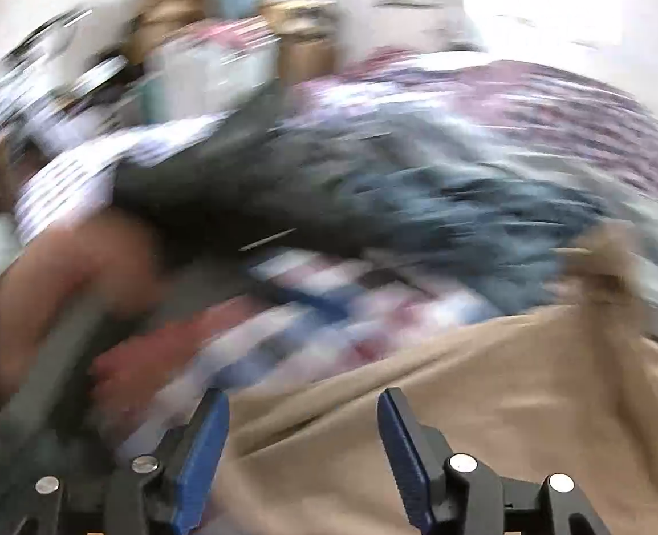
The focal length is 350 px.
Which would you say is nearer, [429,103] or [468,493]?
[468,493]

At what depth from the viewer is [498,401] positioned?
210 millimetres

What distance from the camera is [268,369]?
23.8cm

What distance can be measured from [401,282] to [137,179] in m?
0.25

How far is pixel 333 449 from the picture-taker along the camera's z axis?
0.18 metres

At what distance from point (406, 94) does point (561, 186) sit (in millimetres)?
552

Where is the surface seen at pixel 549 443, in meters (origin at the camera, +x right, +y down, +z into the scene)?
(0.154, 0.114, 0.182)

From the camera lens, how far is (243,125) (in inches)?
6.16

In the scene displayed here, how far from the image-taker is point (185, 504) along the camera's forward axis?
60 millimetres

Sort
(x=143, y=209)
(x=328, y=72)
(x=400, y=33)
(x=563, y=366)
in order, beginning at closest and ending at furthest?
(x=143, y=209), (x=563, y=366), (x=400, y=33), (x=328, y=72)

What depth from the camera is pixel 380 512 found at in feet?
0.52

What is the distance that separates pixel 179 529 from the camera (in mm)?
53

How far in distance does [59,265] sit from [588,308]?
0.34m

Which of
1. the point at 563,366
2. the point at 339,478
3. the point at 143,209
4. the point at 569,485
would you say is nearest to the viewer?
the point at 569,485

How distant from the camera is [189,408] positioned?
0.21 meters

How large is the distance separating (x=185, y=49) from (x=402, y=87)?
0.81 meters

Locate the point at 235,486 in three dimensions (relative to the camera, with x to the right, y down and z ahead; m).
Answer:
(-0.054, 0.129, 0.173)

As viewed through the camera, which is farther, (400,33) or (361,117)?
(400,33)

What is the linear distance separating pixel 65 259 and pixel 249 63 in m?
1.46

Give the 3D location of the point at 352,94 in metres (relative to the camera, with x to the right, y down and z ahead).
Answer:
(0.068, -0.470, 0.870)

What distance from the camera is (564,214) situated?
0.42 m

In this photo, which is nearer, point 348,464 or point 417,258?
point 348,464

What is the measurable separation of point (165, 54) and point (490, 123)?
4.060 ft
